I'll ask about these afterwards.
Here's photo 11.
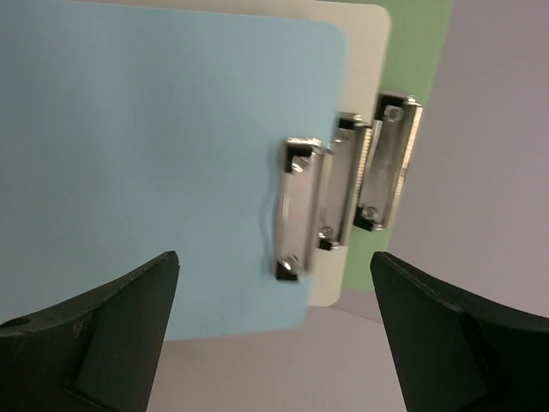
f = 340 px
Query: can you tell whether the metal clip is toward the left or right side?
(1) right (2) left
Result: (1)
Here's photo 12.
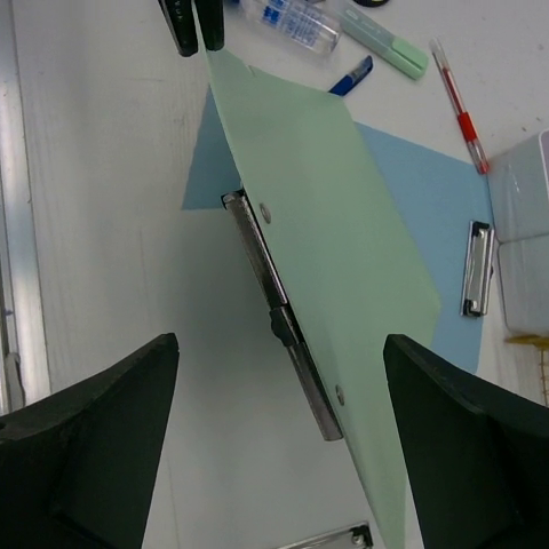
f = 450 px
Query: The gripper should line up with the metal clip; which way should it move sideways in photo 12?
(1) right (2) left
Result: (1)
